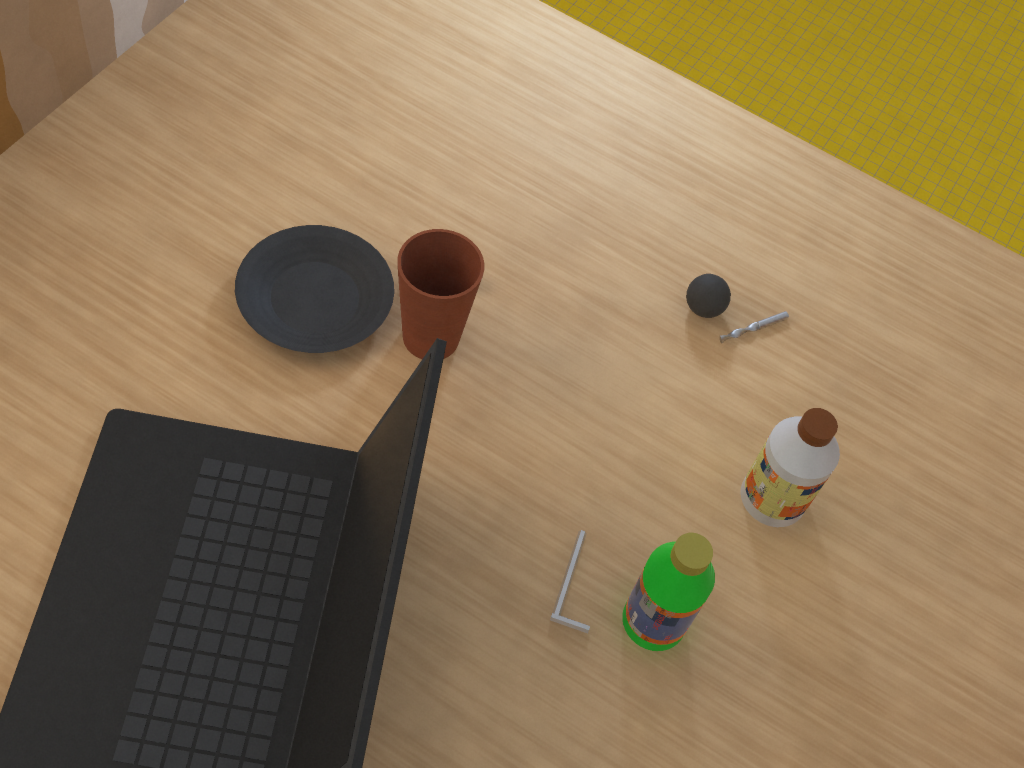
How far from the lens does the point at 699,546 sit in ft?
3.319

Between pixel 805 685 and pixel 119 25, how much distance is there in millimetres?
925

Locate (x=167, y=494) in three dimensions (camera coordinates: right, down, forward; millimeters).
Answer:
(-288, 93, 1116)

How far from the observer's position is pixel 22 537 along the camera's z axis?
109.3 cm

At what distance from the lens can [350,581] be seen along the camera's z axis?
1.005 meters

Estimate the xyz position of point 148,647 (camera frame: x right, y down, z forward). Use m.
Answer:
(-0.285, 0.206, 1.044)

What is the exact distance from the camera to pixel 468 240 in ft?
3.839

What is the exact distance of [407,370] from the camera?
122.6 centimetres

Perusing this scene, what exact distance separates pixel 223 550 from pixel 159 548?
0.169 ft

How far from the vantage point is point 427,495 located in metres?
1.160

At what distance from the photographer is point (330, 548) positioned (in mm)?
1109

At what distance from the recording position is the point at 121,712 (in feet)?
3.332

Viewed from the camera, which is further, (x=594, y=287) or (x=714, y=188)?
(x=714, y=188)

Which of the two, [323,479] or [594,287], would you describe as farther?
[594,287]

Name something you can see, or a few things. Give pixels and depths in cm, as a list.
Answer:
- bottle (670,592): 102.6 cm

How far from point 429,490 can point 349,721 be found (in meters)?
0.329

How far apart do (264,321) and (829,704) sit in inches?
23.51
